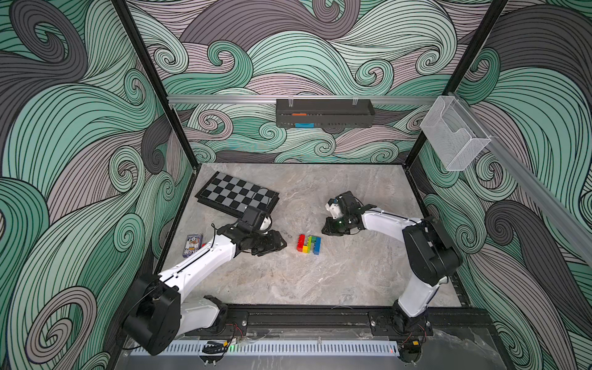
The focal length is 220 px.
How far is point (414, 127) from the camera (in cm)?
109.7
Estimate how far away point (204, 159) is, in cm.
125.7
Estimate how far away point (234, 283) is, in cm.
83.5
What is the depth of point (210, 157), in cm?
125.1
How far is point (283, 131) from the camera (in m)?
1.13
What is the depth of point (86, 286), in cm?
61.1
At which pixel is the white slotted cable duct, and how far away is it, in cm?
(173, 347), 70.8 cm
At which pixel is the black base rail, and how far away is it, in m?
(248, 322), 0.752 m
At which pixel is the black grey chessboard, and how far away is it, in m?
(228, 193), 1.064 m
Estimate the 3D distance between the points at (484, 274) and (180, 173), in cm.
134.2
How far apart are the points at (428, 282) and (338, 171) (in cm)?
77.1
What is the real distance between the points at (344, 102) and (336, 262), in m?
0.67
